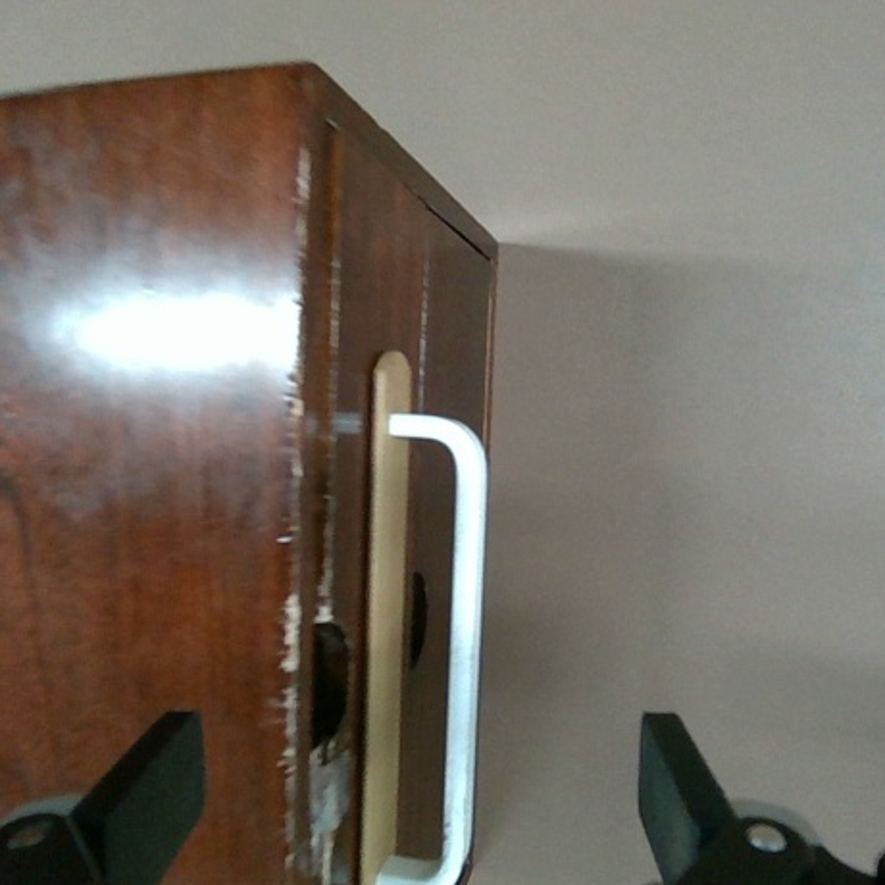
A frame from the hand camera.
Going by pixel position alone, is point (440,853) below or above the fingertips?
below
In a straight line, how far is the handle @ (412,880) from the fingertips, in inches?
4.4
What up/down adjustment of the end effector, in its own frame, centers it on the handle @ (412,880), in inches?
3.2 down
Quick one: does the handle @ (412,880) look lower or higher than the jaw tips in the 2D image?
lower
